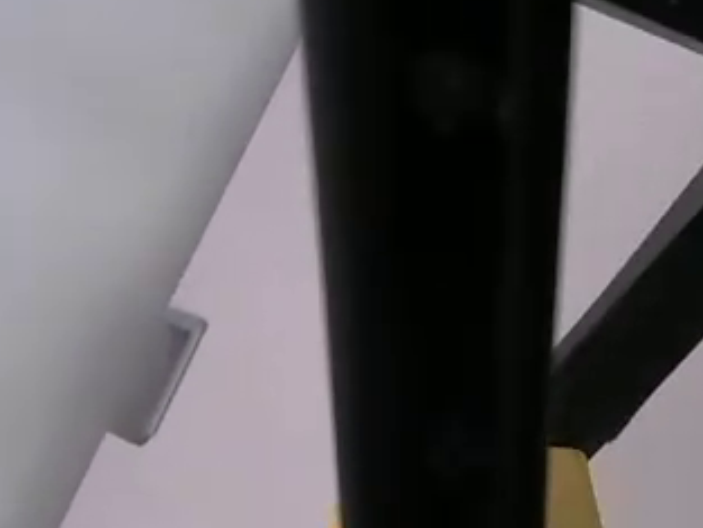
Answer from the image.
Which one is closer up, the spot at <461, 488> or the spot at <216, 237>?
spot at <461, 488>
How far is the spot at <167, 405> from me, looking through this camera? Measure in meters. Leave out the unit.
0.413
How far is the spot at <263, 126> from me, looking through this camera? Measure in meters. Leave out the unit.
0.462
